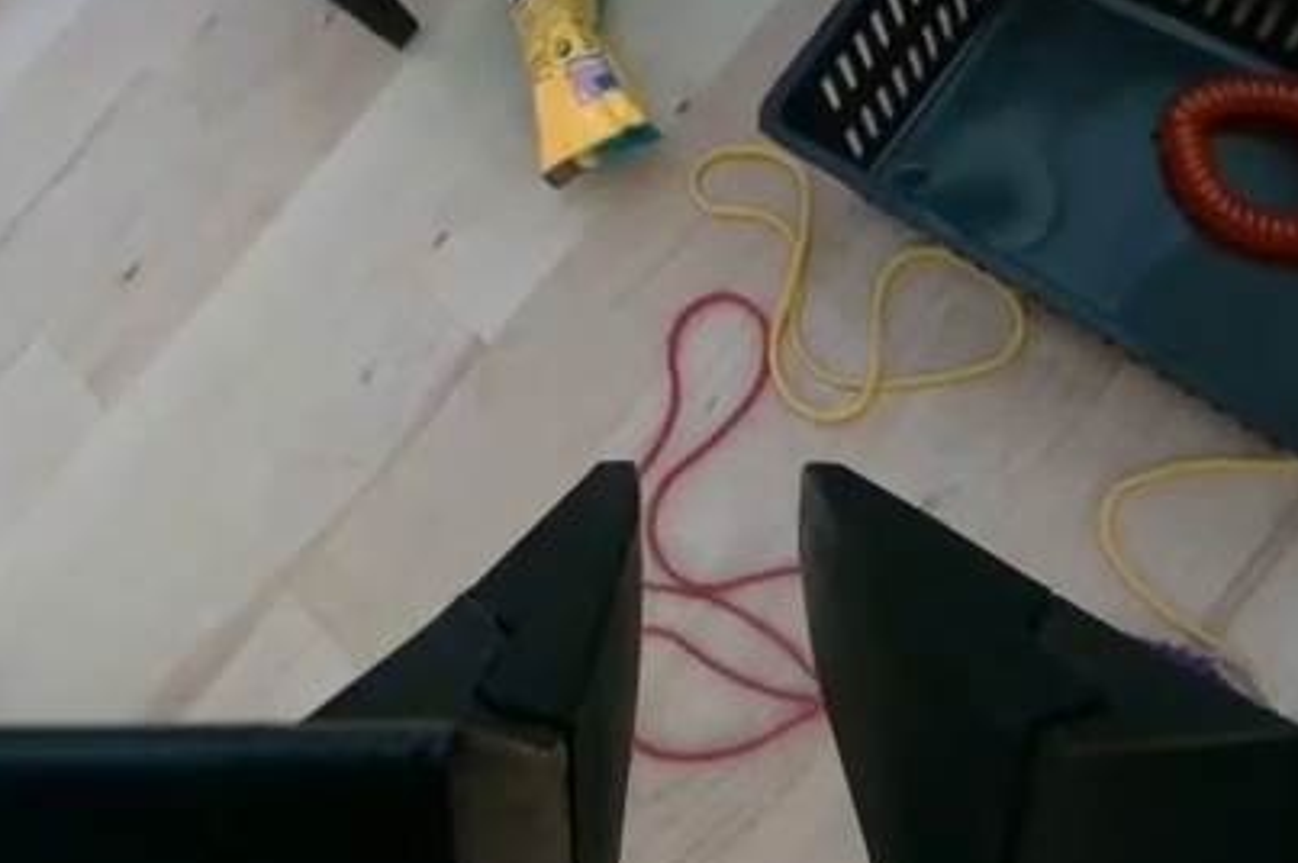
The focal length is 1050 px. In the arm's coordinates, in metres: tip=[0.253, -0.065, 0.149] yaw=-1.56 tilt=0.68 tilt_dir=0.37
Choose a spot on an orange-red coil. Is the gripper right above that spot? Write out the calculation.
Orange-red coil: pixel (1283, 162)
Where the gripper would land: (840, 567)
Error right in the picture ≈ 0.114 m
Error up in the picture ≈ 0.095 m
Picture right, in the arm's axes = (cos(yaw), sin(yaw)) = (cos(-1.56), sin(-1.56)) = (0.011, -1.000)
Picture up, in the arm's axes = (-sin(yaw), cos(yaw)) = (1.000, 0.011)
Move = error right × picture right + error up × picture up = 0.114 × (0.011, -1.000) + 0.095 × (1.000, 0.011) = (0.096, -0.113) m
New position = tip + move = (0.253, -0.065) + (0.096, -0.113) = (0.349, -0.178) m
Distance to move = √(0.096² + (-0.113)²) = 0.148 m
Lined up (within 0.02 m)? 0.148 ≥ 0.02, so no
